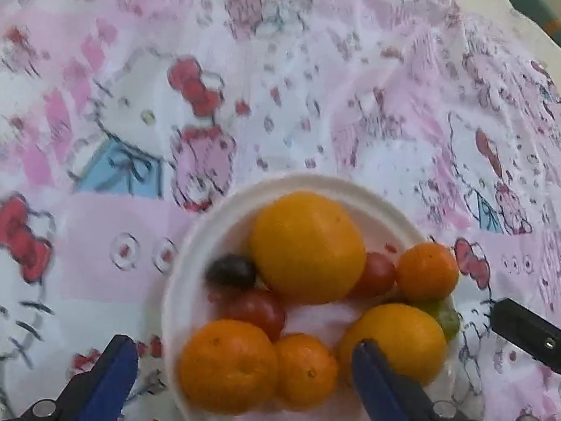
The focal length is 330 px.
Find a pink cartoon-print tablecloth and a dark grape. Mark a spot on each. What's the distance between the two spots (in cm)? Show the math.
Pink cartoon-print tablecloth: at (37, 87), depth ≈ 17.2 cm
Dark grape: at (231, 271), depth ≈ 17.3 cm
Gap in the image plane ≈ 18.1 cm
Depth gap = 17.3 − 17.2 = 0.1 cm
Distance = √(gap in the image plane² + depth gap²) = √(18.1² + 0.1²) = 18.1 cm
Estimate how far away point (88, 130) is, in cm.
18.3
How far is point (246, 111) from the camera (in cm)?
21.8
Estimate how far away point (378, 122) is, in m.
0.257
